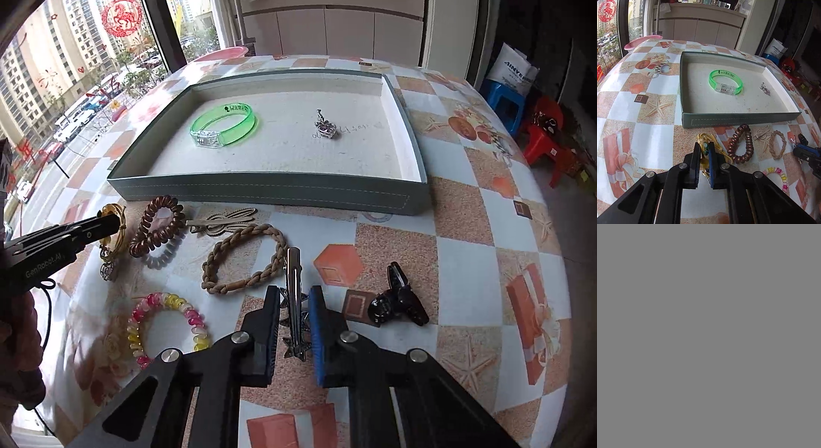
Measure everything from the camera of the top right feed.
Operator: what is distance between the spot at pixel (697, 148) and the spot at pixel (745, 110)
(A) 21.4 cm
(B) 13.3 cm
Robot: (B) 13.3 cm
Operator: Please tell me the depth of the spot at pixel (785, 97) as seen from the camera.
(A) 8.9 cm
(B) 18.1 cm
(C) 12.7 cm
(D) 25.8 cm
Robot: (D) 25.8 cm
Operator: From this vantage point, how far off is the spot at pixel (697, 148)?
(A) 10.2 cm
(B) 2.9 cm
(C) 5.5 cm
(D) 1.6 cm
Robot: (A) 10.2 cm
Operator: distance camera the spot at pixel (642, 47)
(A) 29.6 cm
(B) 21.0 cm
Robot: (A) 29.6 cm
